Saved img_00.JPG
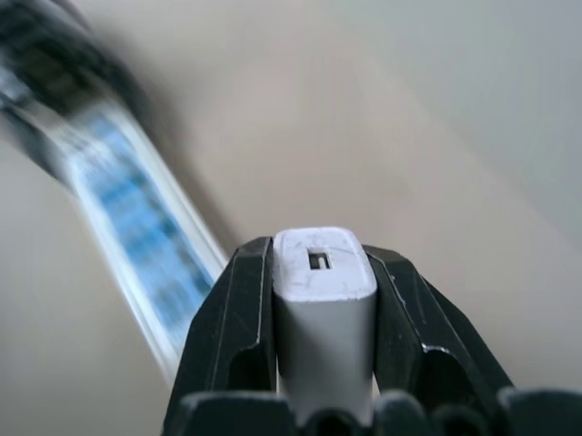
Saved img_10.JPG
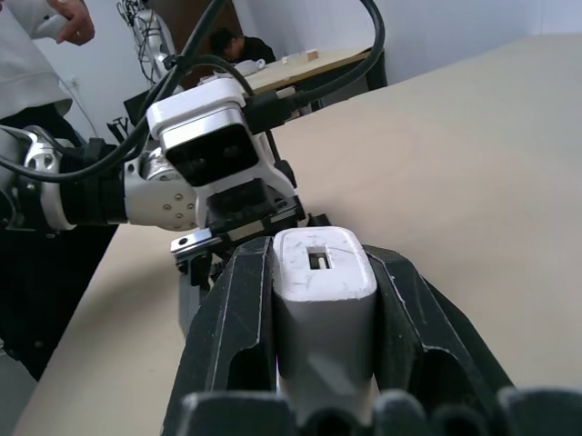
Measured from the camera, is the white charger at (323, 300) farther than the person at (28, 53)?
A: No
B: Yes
A
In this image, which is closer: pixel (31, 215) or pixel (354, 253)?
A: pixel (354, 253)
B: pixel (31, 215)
A
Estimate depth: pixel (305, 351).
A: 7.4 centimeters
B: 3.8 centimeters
A
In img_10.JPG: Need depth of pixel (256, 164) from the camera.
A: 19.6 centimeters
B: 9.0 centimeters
A
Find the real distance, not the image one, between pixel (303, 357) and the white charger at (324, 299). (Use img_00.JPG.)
1.4 centimeters.
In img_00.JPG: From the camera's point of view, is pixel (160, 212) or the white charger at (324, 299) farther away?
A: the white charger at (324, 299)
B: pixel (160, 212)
B
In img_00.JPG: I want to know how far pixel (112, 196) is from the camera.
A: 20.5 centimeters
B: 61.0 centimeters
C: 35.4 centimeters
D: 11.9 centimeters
A
